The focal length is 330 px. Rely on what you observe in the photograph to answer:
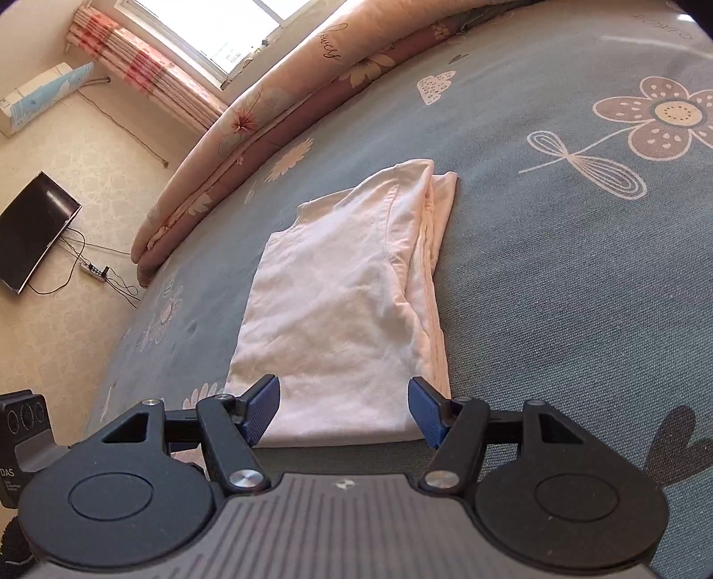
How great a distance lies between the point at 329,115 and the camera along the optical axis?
2.394 feet

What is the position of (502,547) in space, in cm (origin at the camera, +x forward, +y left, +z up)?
(3.9, -2.6, -4.0)

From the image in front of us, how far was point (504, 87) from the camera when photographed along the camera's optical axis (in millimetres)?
293

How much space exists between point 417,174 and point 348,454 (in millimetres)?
237

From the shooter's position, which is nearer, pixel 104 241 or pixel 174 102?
pixel 104 241

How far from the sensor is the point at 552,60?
0.844ft

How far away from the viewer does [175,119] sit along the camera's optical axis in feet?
7.171

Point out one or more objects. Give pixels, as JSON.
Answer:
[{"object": "window", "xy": [232, 31]}, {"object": "television", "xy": [31, 235]}]

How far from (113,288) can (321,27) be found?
187.6 centimetres

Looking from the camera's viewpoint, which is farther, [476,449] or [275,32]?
[275,32]

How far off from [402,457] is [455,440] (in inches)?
4.41

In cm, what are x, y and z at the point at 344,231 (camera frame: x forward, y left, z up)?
(29.4, 0.1, 6.8)

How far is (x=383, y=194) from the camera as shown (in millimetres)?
297

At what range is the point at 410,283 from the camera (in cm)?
21.2

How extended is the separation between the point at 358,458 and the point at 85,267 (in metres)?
2.155

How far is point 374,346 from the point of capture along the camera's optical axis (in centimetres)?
20.9

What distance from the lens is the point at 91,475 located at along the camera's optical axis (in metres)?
0.047

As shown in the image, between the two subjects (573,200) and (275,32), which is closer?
(573,200)
